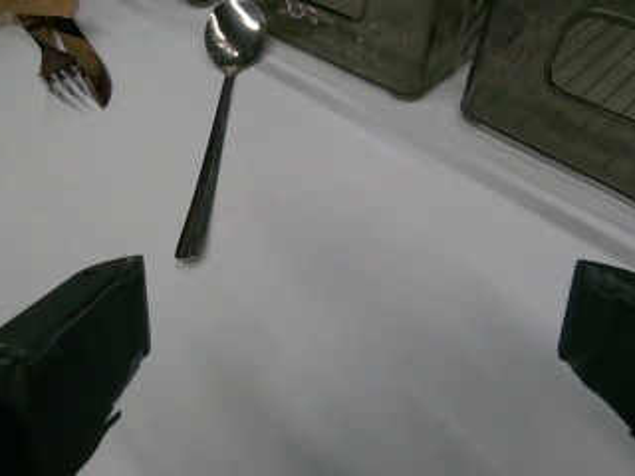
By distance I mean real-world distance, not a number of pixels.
Distance (the spot at column 137, row 139, the spot at column 461, row 46): 0.173 meters
the spot at column 137, row 139 range from camera: 0.213 meters
line length the spot at column 48, row 227 to the spot at column 453, row 143: 0.183 meters
lens-to-spot at column 469, row 425 distance: 0.125 meters
sensor-to-spot at column 48, row 227 distance: 0.180 meters
farther of the spot at column 510, row 74 and the spot at column 461, row 46: the spot at column 461, row 46
the spot at column 510, row 74 → the spot at column 499, row 187 length: 0.048 meters
the spot at column 453, row 143 observed depth: 0.201 meters
